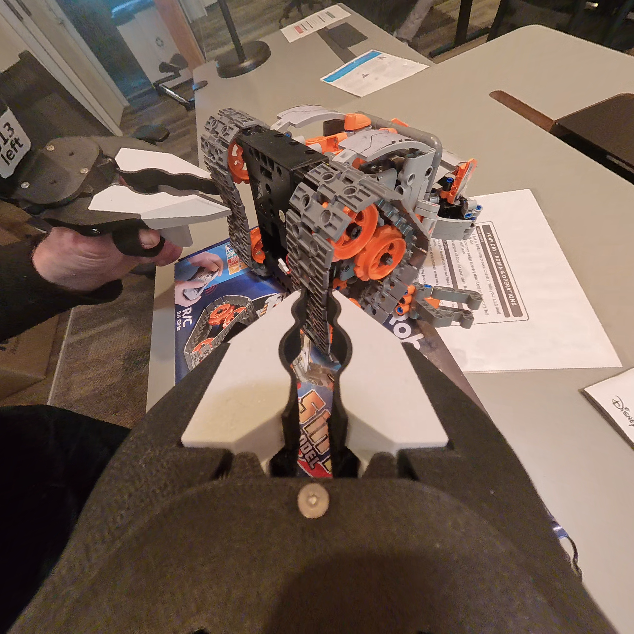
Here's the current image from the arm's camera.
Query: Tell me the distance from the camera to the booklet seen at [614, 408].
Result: 19.5 centimeters
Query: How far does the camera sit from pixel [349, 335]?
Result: 9.8 centimeters
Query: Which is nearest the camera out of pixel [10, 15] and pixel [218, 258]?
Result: pixel [218, 258]
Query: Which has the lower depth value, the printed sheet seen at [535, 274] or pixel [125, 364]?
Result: the printed sheet seen at [535, 274]
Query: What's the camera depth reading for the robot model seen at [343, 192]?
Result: 11.2 centimeters
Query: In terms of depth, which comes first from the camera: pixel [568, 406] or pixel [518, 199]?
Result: pixel [568, 406]
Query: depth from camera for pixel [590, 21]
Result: 116.5 centimeters
